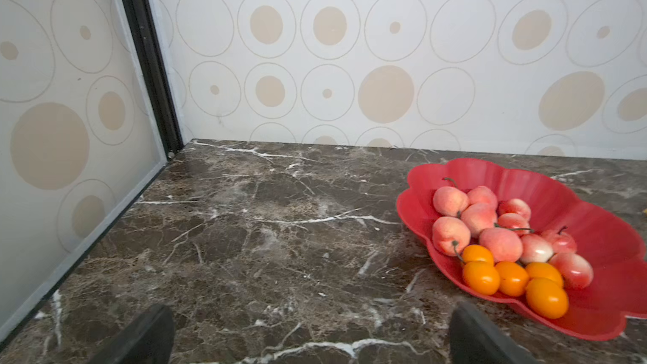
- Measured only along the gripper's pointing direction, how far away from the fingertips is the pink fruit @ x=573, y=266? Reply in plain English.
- 15.4 cm in the pointing direction.
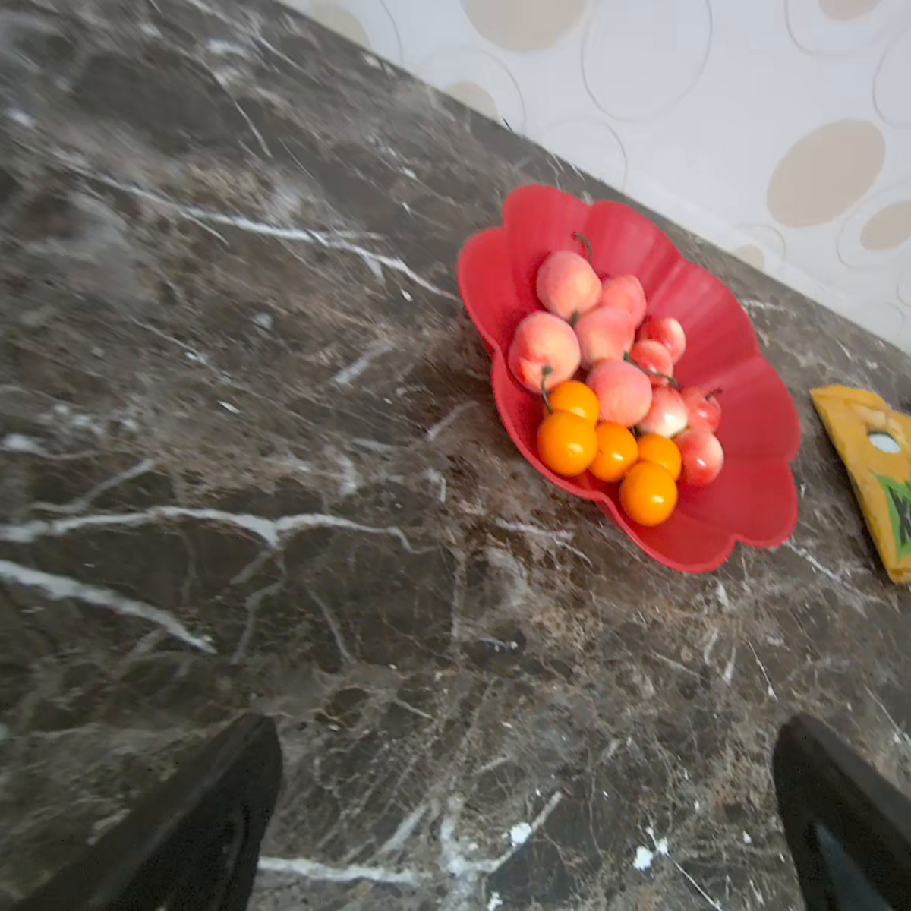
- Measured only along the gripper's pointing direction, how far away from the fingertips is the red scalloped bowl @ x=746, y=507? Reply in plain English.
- 21.0 cm in the pointing direction.
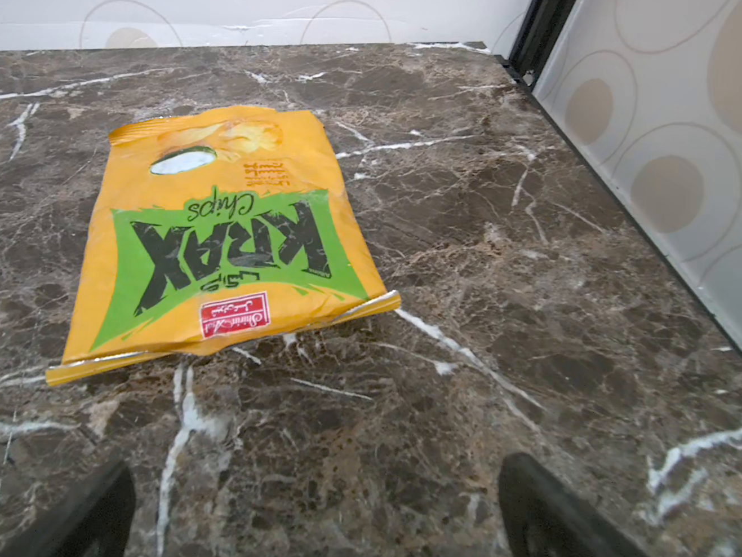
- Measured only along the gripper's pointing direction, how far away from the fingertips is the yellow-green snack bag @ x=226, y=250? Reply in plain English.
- 12.0 cm in the pointing direction.
